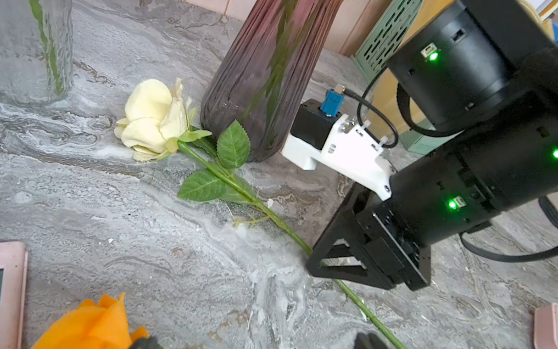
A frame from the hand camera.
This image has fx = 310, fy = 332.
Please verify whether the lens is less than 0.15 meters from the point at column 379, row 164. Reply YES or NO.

NO

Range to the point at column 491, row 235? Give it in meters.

about 0.502 meters

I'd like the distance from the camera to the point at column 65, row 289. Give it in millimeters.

about 197 millimeters

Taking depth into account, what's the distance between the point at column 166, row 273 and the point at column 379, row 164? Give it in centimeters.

about 18.1 centimeters

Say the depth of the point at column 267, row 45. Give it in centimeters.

about 26.8 centimeters

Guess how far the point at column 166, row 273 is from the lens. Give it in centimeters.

about 23.5 centimeters

